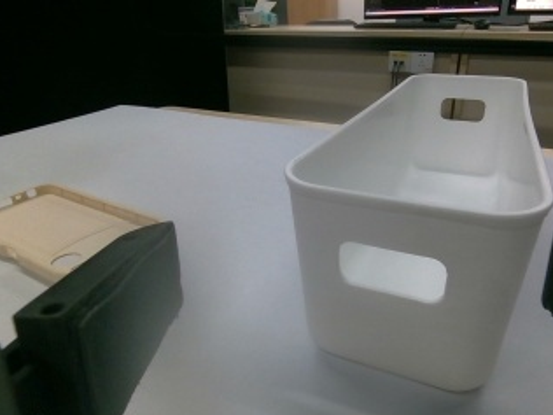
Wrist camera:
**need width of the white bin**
9.0 centimeters

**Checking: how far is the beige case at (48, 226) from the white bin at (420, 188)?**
31.8 centimeters

